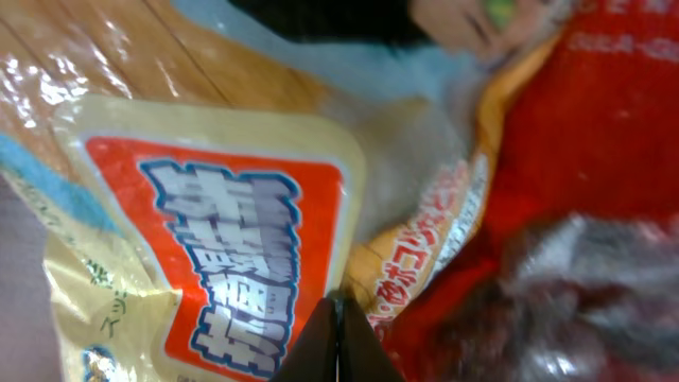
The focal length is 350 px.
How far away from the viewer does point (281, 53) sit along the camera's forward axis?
0.07 metres

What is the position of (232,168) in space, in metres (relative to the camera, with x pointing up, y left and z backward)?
(0.005, 0.023, -0.077)

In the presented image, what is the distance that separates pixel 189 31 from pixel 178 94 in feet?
0.05

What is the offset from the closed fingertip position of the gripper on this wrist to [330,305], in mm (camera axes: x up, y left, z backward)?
(6, 1, 9)

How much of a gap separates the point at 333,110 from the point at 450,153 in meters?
0.03

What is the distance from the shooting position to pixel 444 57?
73 millimetres

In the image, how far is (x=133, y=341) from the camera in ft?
0.34

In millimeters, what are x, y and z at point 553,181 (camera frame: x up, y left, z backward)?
(2, -50, -79)

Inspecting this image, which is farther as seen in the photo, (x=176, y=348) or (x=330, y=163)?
(x=176, y=348)

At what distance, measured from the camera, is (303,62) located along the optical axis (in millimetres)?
73

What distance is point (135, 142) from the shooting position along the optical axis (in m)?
0.08

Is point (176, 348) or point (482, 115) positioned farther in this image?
point (176, 348)

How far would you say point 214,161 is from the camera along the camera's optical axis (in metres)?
0.08

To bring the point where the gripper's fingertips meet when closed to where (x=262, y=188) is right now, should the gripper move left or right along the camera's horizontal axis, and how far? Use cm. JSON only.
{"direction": "left", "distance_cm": 1.7}

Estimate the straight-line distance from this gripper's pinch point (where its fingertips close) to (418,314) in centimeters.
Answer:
2.3

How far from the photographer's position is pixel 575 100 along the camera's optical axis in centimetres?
7.4

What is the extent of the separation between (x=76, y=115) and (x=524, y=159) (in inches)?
4.13

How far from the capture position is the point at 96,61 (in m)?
0.08

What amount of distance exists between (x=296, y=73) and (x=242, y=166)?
0.02m

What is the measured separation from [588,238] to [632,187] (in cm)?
1.4

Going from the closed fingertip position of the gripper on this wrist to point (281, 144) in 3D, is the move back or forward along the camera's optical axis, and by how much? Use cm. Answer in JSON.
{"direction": "back", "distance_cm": 2.0}

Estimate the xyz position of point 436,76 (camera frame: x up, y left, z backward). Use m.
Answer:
(0.024, -0.021, -0.073)

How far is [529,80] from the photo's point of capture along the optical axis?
0.07 m

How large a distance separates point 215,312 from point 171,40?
0.07m
